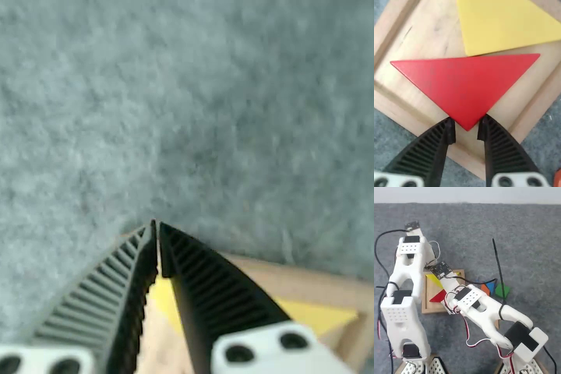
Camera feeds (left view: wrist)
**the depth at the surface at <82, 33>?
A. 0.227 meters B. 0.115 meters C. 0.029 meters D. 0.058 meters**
B

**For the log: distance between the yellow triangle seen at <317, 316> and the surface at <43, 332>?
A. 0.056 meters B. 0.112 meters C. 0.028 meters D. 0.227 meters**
B

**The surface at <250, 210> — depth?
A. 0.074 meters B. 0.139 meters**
B

